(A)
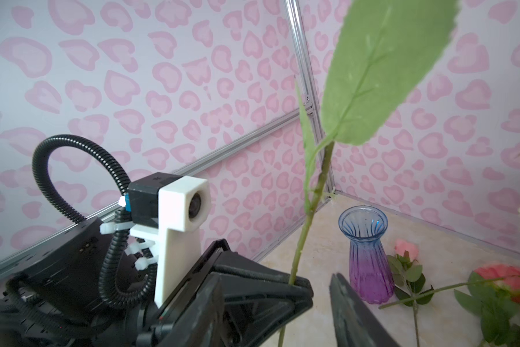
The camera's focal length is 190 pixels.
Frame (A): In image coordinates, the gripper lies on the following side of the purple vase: left.
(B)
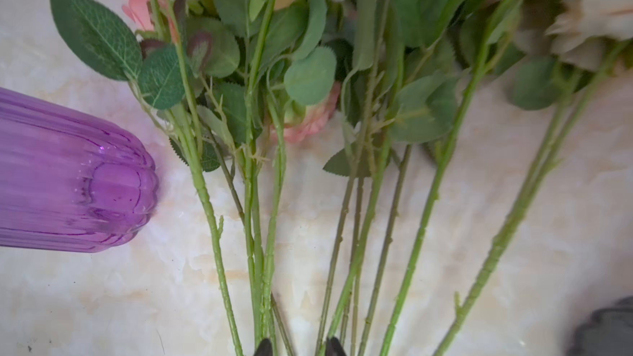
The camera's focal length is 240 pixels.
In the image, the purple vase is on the left.
